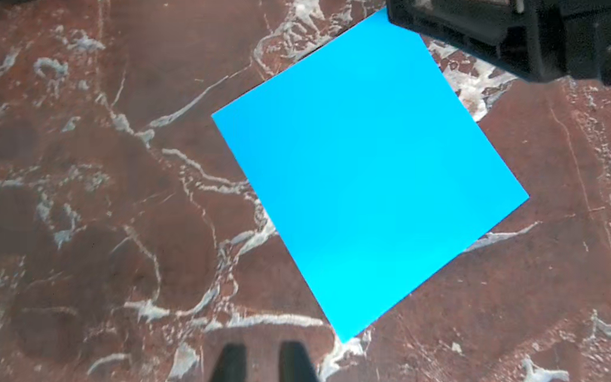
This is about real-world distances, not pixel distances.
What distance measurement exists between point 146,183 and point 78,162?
0.111 ft

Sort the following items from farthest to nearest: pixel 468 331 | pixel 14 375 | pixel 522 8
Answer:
pixel 468 331
pixel 14 375
pixel 522 8

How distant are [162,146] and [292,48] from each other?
3.30 inches

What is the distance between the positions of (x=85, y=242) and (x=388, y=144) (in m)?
0.155

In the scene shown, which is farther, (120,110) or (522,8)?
(120,110)

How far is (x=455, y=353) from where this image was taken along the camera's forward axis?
0.210 metres

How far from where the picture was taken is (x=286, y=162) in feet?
0.664

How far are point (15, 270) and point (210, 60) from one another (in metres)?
0.130

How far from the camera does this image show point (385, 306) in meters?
0.204

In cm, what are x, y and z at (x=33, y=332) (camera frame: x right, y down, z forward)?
(-11.9, 5.7, 17.2)

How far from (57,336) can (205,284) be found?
67 mm

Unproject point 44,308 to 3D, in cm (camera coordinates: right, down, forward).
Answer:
(-11.6, 4.8, 17.4)

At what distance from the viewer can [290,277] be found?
19.8 centimetres

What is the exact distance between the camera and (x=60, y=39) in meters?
0.186

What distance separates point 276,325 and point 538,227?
0.143m

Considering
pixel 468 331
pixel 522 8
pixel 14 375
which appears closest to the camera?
pixel 522 8

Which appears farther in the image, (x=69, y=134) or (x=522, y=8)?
(x=69, y=134)

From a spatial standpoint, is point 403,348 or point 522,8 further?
point 403,348

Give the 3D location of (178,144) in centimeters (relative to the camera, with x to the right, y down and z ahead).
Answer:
(-6.4, -2.2, 19.3)

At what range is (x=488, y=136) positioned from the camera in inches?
8.92

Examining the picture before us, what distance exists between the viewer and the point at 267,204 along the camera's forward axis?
198mm

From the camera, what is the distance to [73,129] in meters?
0.183

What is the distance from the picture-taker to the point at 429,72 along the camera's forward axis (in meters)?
0.223
